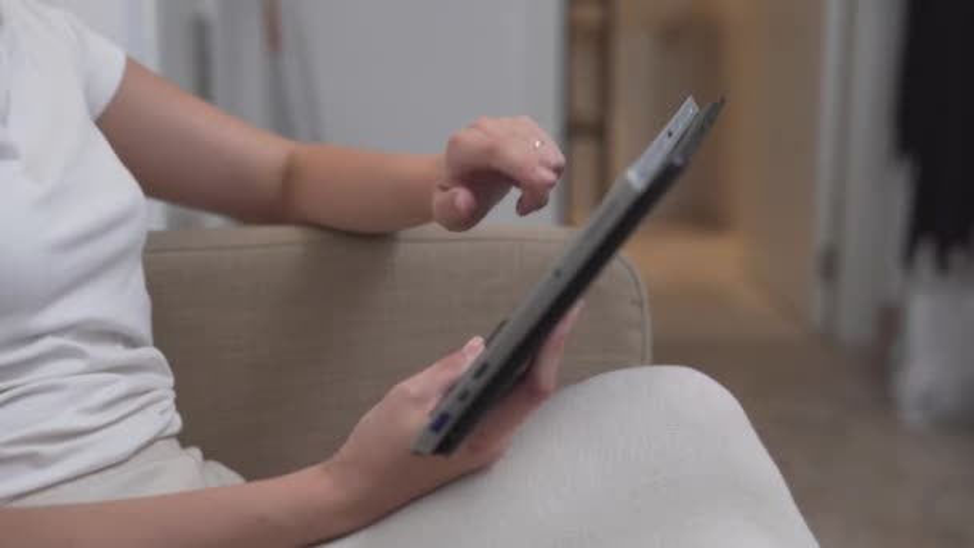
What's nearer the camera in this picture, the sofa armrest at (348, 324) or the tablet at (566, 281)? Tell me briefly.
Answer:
The tablet sits closer.
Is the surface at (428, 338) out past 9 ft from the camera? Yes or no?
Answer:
no
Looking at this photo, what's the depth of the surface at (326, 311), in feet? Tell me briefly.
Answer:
Looks like 4.6 ft.
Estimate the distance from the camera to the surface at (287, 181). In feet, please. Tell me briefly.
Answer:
4.8 ft, roughly.
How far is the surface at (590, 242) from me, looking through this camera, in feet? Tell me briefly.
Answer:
Estimated at 3.0 ft.
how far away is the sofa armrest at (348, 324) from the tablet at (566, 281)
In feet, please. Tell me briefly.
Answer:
Roughly 1.7 ft in a straight line.
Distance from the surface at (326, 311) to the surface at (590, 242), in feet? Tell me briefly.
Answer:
Around 1.8 ft, point to point.
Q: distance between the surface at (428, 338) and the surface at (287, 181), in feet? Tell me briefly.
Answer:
About 0.7 ft.
